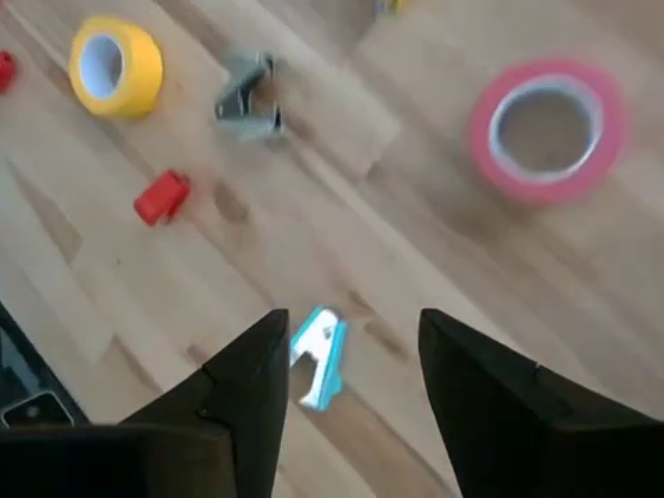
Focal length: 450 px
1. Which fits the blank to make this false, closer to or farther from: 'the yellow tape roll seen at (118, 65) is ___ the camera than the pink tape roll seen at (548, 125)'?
Closer to.
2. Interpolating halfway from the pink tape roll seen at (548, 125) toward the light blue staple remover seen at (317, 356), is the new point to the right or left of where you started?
Left.
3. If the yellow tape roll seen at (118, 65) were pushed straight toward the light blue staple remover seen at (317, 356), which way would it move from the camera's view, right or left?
Right.
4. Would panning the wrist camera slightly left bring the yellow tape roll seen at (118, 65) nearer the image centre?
Yes.
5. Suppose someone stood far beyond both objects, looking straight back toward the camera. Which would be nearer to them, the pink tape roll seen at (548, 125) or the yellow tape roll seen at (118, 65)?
The yellow tape roll.
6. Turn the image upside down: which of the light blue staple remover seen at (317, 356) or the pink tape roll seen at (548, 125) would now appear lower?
The pink tape roll.
